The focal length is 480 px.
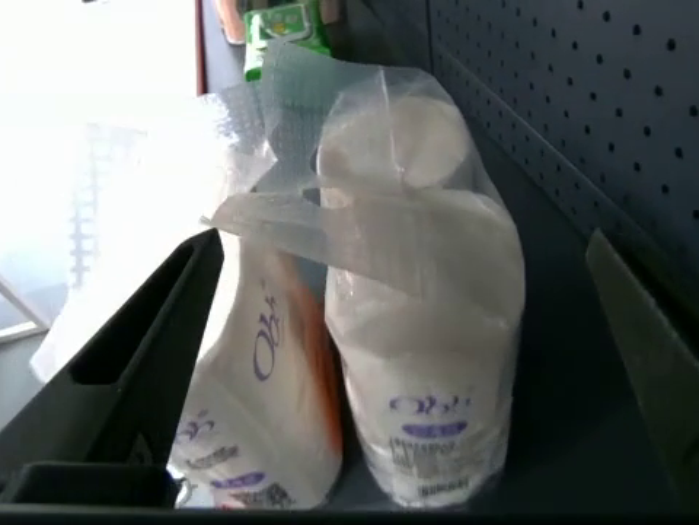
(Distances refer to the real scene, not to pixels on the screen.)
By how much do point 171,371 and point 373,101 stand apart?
176mm

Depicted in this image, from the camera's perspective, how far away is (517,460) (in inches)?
10.55

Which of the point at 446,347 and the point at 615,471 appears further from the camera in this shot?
the point at 615,471

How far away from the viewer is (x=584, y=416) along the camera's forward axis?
27.5 centimetres

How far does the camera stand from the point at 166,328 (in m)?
0.095

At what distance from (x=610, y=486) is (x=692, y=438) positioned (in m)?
0.207

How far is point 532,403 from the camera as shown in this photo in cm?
28.9

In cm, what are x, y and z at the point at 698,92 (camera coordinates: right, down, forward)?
(18.5, -9.0, 24.4)

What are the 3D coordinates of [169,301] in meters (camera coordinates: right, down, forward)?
(-0.036, 0.008, 0.098)

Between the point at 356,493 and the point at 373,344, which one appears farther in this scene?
the point at 356,493

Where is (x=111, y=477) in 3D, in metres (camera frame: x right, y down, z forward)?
(-0.032, 0.029, 0.065)

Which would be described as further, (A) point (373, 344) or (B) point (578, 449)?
(B) point (578, 449)

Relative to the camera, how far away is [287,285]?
0.783ft

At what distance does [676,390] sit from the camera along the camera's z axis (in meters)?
0.084

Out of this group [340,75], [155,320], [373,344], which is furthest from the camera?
[340,75]

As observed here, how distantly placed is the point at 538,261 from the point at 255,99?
24.2 centimetres

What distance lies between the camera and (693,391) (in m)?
0.079

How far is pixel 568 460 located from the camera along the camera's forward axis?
0.857 ft

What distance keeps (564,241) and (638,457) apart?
0.553ft

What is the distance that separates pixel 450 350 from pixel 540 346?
0.166 meters

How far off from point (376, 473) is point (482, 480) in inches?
2.18

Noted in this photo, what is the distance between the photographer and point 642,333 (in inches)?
3.75

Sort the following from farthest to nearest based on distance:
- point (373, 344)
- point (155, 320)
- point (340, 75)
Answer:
point (340, 75)
point (373, 344)
point (155, 320)
